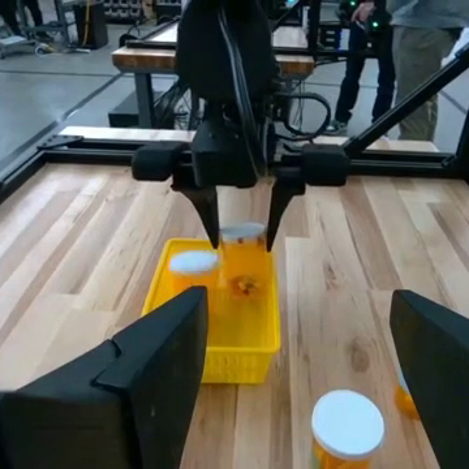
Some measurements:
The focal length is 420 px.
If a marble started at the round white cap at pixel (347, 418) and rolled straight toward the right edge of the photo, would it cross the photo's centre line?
no
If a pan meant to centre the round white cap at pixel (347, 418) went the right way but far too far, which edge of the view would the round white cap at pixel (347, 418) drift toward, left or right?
left
